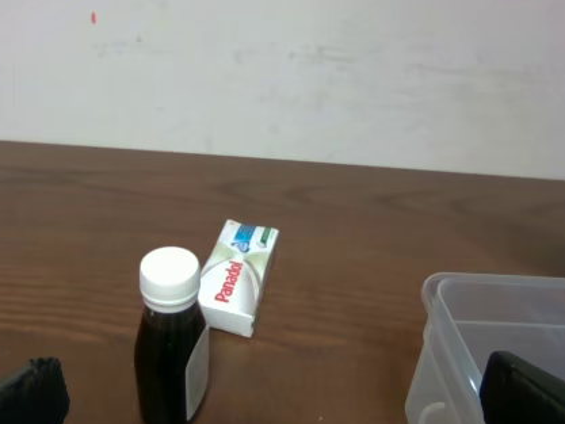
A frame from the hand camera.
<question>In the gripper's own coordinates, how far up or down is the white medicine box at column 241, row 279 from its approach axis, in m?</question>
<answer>0.120 m down</answer>
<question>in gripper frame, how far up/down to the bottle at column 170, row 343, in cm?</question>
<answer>8.1 cm down</answer>
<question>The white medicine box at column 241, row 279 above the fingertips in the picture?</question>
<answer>Yes</answer>
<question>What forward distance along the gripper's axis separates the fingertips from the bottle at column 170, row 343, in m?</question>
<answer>0.102 m</answer>
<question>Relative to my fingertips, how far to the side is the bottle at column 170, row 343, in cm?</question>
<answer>4.7 cm to the left</answer>
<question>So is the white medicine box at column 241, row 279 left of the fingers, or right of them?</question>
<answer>Left</answer>
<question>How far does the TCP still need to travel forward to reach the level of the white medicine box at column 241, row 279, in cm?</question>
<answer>21.9 cm</answer>
